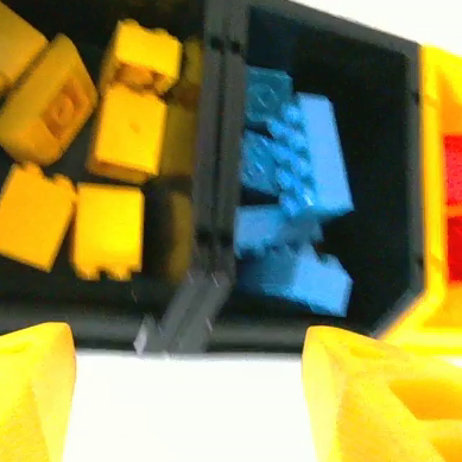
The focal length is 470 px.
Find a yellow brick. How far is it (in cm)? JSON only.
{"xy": [26, 225], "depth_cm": 21.3}
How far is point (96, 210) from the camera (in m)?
0.23
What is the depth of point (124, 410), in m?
0.25
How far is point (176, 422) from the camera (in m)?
0.26
